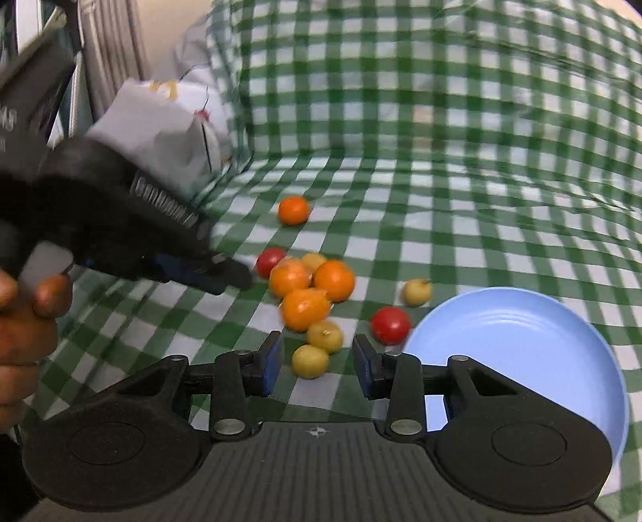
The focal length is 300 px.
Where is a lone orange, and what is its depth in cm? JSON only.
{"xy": [293, 211], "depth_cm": 37.0}
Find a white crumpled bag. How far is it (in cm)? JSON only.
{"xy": [159, 132], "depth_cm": 37.2}
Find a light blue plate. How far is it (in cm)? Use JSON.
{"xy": [522, 340], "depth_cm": 21.1}
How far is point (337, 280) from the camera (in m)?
0.271
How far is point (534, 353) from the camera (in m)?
0.200
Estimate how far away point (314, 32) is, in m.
0.423
